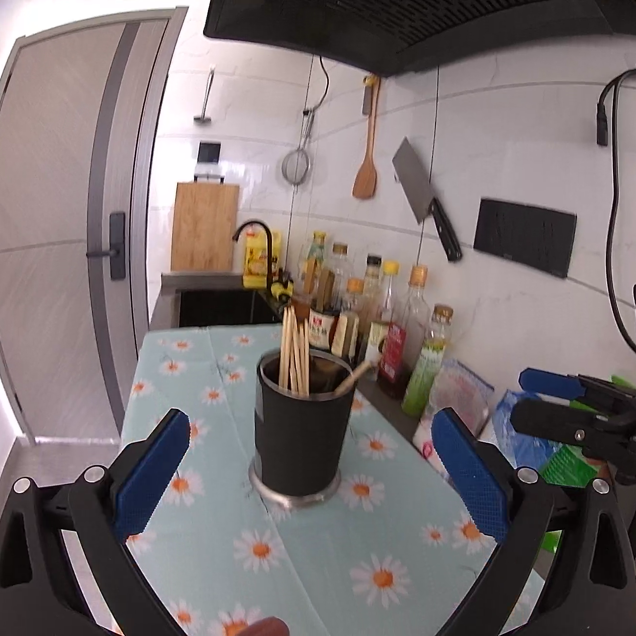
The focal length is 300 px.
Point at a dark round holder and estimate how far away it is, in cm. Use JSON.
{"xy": [299, 433], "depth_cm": 28.4}
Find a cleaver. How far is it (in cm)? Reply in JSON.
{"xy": [413, 177], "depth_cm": 53.8}
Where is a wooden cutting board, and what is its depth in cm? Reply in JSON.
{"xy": [206, 208], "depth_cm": 107.2}
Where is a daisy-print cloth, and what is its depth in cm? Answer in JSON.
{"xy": [385, 559], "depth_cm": 25.4}
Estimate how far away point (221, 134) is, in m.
0.98
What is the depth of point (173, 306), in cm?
91.3
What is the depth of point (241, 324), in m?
1.24
